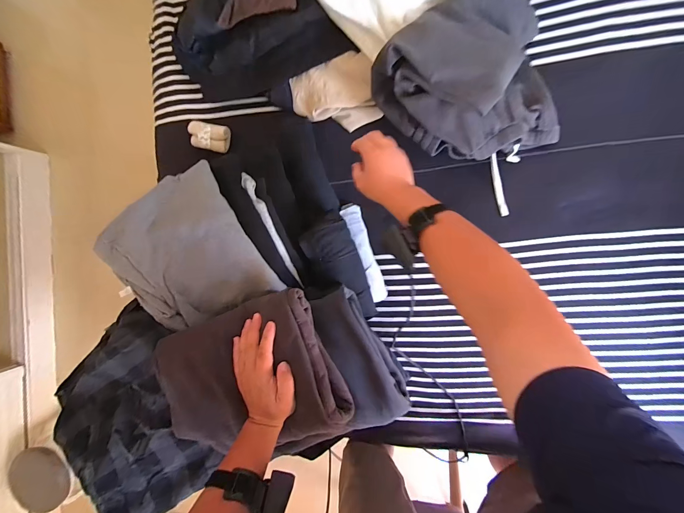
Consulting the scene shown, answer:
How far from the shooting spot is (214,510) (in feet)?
1.227

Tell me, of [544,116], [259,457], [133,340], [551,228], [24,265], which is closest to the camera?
[259,457]

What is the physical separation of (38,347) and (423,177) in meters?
1.693

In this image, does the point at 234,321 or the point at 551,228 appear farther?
the point at 551,228

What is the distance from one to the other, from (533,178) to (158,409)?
84.8 centimetres

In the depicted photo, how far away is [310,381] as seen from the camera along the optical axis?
0.450 metres

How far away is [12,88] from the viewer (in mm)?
1317

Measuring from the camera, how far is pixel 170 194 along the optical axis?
0.508 meters

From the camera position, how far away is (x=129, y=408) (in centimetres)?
50.6

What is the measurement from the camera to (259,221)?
0.537 m

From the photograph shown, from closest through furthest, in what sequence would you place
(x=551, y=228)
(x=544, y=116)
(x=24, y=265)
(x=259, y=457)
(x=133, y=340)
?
1. (x=259, y=457)
2. (x=133, y=340)
3. (x=544, y=116)
4. (x=551, y=228)
5. (x=24, y=265)

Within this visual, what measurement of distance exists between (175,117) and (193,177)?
0.306 meters

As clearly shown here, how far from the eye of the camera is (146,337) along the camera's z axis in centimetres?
49.4

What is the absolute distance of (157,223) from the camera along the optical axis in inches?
19.82

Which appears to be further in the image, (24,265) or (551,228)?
(24,265)

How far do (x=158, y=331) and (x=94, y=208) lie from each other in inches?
50.53

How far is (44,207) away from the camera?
1303 mm

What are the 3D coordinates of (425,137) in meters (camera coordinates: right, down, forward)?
(0.160, -0.229, 0.576)

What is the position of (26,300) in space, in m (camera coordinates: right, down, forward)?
(-1.307, 0.183, 1.244)

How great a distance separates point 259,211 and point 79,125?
1376 millimetres

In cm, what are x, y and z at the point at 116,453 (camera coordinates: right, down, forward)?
(-37.2, 32.5, 49.5)

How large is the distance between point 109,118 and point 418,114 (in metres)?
1.534
